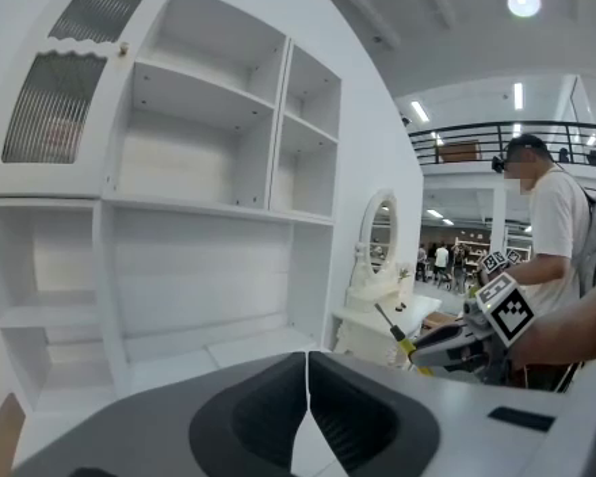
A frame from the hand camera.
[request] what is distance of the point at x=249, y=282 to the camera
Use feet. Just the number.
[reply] 2.7
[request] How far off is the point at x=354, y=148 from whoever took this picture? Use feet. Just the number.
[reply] 4.0
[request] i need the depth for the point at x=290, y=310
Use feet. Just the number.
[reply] 3.1
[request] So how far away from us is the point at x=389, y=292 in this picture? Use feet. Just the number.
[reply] 4.7
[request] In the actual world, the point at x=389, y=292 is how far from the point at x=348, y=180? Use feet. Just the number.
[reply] 2.9
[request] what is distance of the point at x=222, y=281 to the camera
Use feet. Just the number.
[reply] 2.5
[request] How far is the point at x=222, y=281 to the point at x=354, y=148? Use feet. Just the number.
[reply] 3.6
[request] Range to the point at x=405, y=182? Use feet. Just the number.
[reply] 6.0
